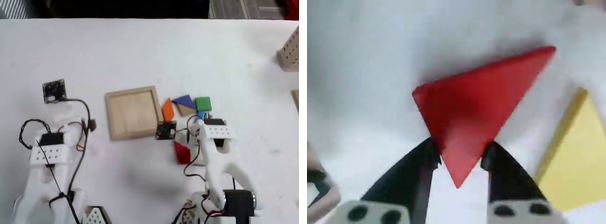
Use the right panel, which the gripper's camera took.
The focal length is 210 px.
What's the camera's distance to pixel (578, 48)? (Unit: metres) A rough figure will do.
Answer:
Depth: 0.09 m.
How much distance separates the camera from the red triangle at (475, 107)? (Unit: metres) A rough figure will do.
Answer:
Around 0.11 m.
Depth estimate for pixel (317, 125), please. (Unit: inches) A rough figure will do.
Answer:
Around 6 in.
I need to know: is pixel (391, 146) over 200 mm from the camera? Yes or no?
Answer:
No.
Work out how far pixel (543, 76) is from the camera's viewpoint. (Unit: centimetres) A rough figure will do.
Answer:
Around 10 cm.
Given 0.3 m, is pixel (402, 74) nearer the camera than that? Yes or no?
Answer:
Yes.
